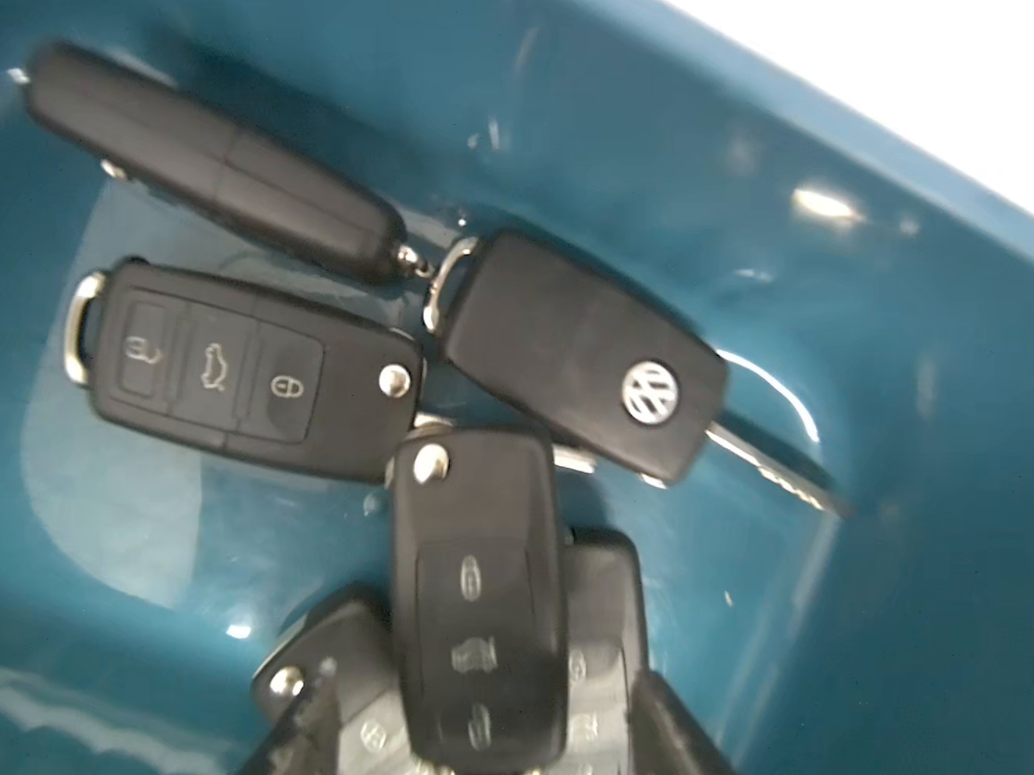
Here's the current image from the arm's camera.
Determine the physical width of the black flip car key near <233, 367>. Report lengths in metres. around 0.031 m
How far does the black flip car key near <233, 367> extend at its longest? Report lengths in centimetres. around 7.1 cm
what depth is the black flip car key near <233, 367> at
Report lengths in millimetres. around 100 mm
